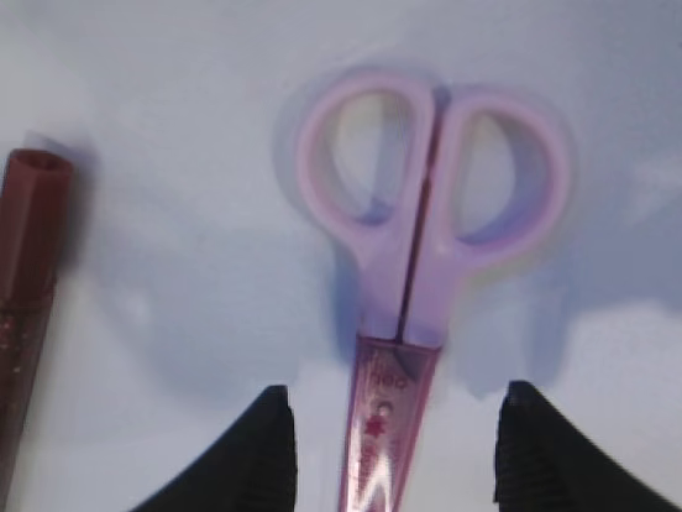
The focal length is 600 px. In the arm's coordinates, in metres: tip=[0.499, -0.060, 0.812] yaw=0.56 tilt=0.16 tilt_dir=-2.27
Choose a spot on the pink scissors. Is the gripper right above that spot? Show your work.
Pink scissors: at (413, 260)
Spot straight below the gripper: (399, 366)
Gap right in the picture: about 0.003 m
Gap up in the picture: about 0.023 m
Picture right, in the arm's axes = (cos(yaw), sin(yaw)) = (cos(0.56), sin(0.56)) = (0.847, 0.531)
Picture up, in the arm's axes = (-sin(yaw), cos(yaw)) = (-0.531, 0.847)
Move = gap right * picture right + gap up * picture up = 0.003 * (0.847, 0.531) + 0.023 * (-0.531, 0.847) = (-0.010, 0.021) m
Target = tip + move = (0.499, -0.060) + (-0.010, 0.021) = (0.489, -0.039) m
Length of the move = sqrt((-0.010)^2 + 0.021^2) = 0.023 m
Lined up (within 0.02 m)? 0.023 >= 0.02, so no
